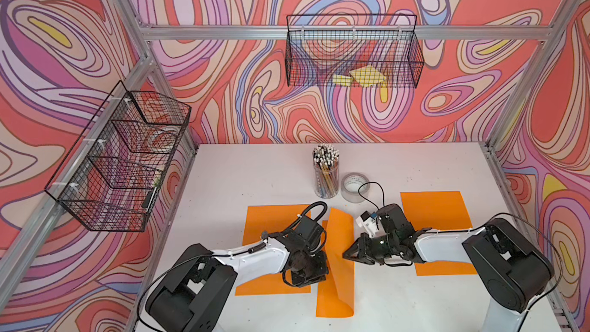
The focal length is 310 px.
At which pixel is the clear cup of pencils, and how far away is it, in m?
(325, 157), 0.947 m
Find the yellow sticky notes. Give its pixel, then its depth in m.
(367, 75), 0.931 m
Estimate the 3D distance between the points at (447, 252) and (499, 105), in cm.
76.9
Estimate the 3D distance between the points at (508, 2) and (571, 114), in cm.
35.6
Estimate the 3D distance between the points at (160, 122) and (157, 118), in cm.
1.7
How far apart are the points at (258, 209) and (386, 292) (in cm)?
47.9
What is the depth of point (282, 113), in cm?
116.8
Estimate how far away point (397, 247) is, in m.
0.759
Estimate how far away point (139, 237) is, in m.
0.928
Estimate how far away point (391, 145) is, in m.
1.276
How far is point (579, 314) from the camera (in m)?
0.853
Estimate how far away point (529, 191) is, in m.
1.043
